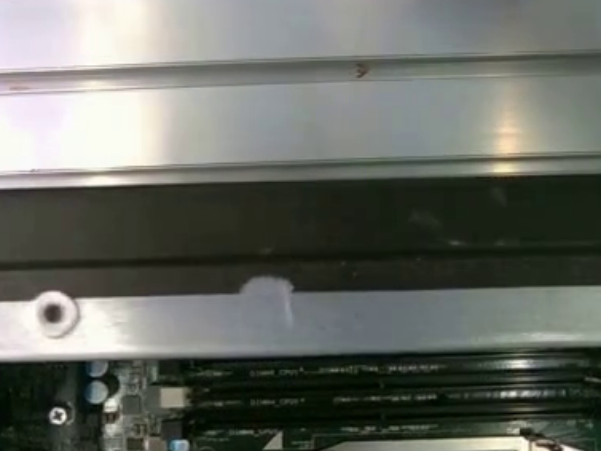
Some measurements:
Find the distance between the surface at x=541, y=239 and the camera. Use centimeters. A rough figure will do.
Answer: Approximately 7 centimeters
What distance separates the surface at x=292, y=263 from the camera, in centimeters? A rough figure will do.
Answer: Approximately 7 centimeters
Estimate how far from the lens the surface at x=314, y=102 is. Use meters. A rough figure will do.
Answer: Approximately 0.26 meters
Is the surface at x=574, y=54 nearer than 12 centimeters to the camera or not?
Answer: No
